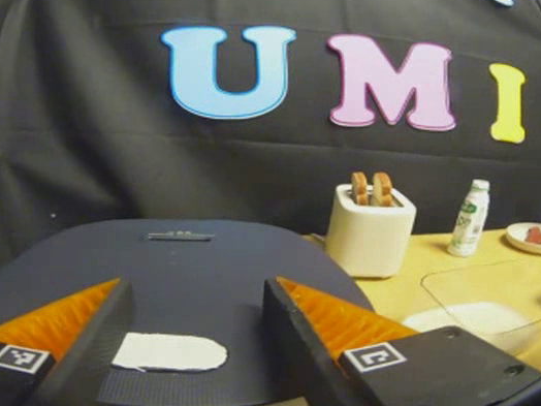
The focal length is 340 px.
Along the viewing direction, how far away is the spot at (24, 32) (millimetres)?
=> 632mm.
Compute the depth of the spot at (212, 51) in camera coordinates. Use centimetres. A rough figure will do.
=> 75cm.
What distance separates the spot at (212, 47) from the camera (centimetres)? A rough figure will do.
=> 75cm.
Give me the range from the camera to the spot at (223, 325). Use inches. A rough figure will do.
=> 6in.
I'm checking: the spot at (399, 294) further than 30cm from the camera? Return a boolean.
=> True
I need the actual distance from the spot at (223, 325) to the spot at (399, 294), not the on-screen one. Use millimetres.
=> 474mm.
